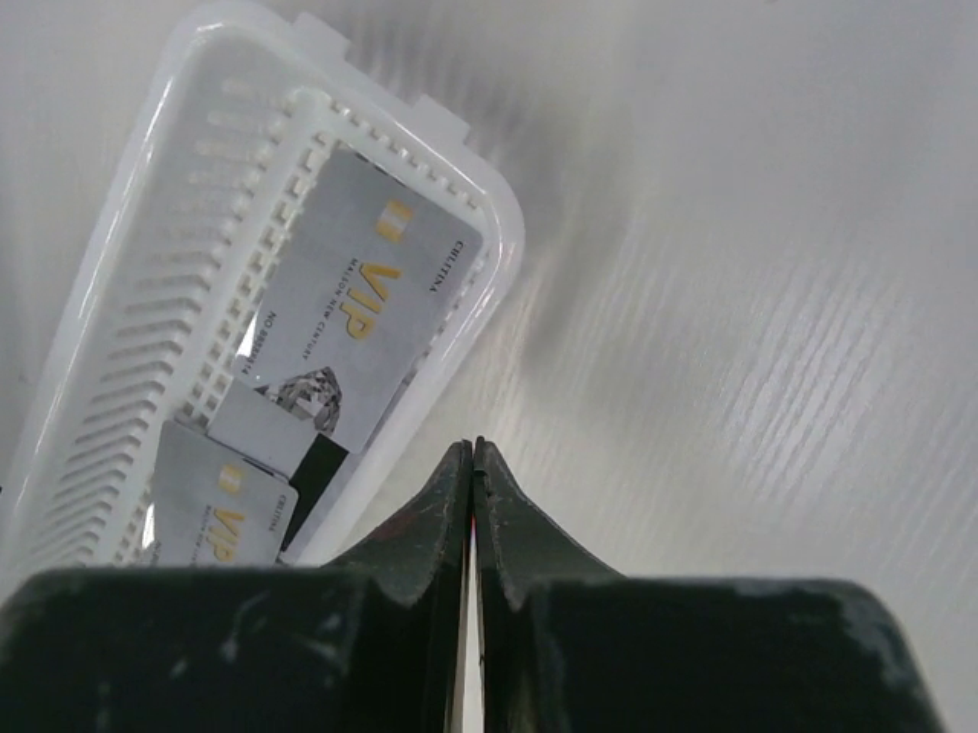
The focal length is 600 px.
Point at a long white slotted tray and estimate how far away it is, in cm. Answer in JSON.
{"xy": [255, 95], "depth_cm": 17.6}
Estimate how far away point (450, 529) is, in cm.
8.9
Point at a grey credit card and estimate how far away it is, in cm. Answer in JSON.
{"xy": [372, 274], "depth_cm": 18.7}
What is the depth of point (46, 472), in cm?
21.2
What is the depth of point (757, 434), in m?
0.179
